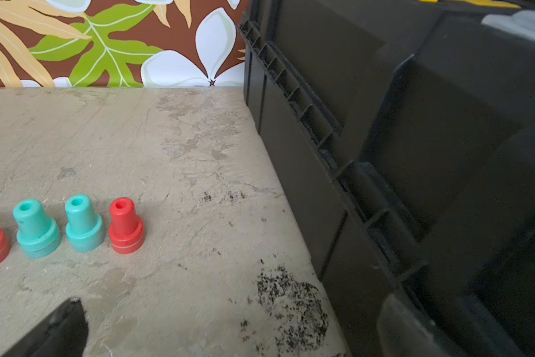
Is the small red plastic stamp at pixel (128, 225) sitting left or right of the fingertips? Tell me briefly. Left, judging by the image.
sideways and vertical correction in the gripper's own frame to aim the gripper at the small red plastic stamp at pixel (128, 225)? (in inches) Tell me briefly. Shift 3.1 inches left and 2.5 inches down.
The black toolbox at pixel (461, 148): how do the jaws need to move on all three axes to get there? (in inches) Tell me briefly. Travel 3.3 inches right, 1.4 inches up and 1.4 inches forward.
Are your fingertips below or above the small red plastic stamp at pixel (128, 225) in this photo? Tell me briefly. In the photo, the fingertips are below the small red plastic stamp at pixel (128, 225).
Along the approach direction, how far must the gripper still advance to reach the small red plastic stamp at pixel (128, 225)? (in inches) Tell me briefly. Looks like 4.4 inches.
